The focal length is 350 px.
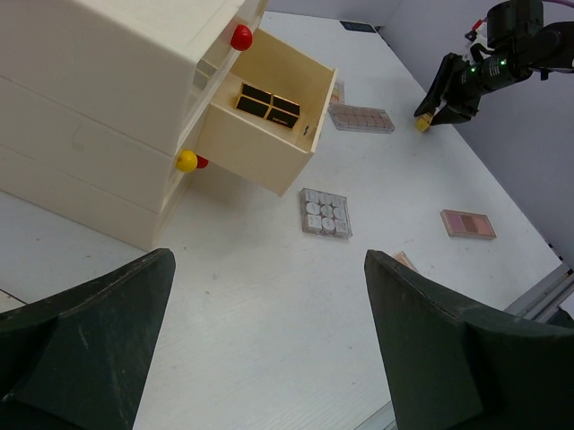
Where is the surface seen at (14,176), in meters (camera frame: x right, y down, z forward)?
(-0.238, -0.037, 0.312)

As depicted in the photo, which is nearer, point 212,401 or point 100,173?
point 100,173

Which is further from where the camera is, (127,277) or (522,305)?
(522,305)

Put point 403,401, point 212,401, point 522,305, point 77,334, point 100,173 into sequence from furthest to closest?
point 522,305, point 212,401, point 100,173, point 403,401, point 77,334

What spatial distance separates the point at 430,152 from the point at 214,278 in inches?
19.97

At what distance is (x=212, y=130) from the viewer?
31.9 cm

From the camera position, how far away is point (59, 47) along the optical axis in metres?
0.196

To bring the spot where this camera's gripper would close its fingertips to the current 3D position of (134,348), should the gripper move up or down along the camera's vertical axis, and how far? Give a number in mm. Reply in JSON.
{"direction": "down", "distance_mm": 26}

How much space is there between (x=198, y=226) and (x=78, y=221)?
0.122 m

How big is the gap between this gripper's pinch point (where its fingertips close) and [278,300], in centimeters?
26.2

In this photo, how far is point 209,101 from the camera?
0.282 m

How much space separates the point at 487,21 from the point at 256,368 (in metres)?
0.628

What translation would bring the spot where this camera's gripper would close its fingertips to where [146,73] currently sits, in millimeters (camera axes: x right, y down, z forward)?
(-70, -98, 47)

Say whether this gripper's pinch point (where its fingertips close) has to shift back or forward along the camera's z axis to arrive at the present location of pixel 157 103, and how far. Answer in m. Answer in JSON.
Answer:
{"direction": "forward", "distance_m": 0.061}

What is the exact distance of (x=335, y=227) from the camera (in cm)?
47.3

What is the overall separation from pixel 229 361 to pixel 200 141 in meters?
0.216

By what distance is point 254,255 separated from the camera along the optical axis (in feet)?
1.366

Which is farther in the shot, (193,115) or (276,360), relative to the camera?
(276,360)

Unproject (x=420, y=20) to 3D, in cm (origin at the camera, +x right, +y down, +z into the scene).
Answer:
(34.3, -48.6, 85.4)

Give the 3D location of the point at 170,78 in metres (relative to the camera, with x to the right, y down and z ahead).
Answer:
(-0.061, -0.078, 0.194)

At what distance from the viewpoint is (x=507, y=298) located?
55.4 cm

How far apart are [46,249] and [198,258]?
14.5 cm

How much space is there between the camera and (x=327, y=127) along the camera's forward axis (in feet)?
1.951

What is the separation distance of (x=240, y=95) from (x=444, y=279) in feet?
1.278

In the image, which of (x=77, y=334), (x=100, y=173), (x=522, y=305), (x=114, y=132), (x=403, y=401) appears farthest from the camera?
(x=522, y=305)

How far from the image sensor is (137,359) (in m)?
0.116

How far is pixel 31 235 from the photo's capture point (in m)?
0.332
